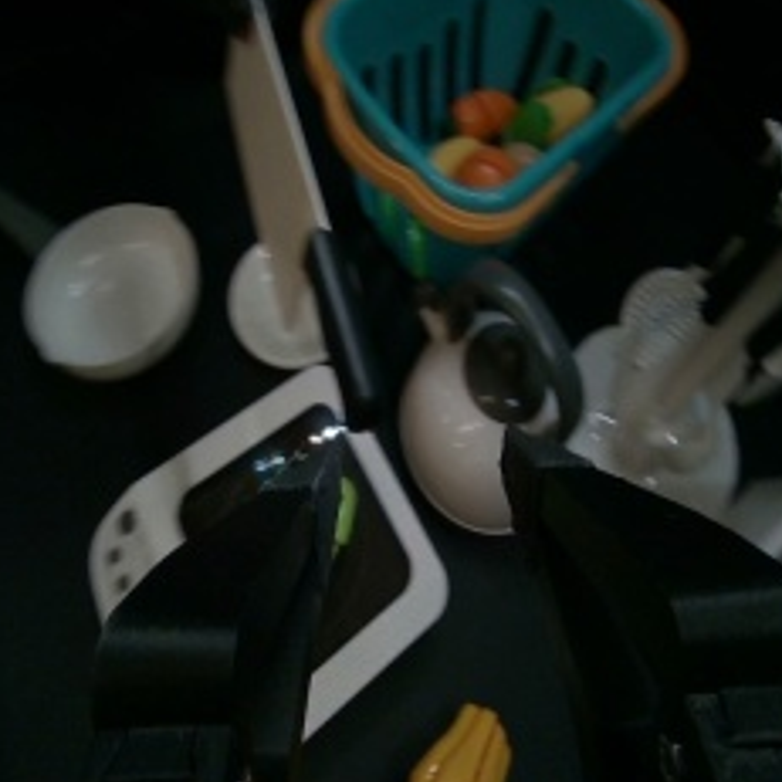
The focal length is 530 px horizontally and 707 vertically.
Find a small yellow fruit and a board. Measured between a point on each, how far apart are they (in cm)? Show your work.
Small yellow fruit: at (462, 770), depth ≈ 28.9 cm
Board: at (157, 502), depth ≈ 33.4 cm
Gap across the image ≈ 21.3 cm
Depth gap = 33.4 − 28.9 = 4.5 cm
Total distance = √(gap across the image² + depth gap²) = √(21.3² + 4.5²) = 21.8 cm
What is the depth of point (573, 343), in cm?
45.7
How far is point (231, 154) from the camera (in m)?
0.511
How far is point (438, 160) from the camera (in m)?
0.458
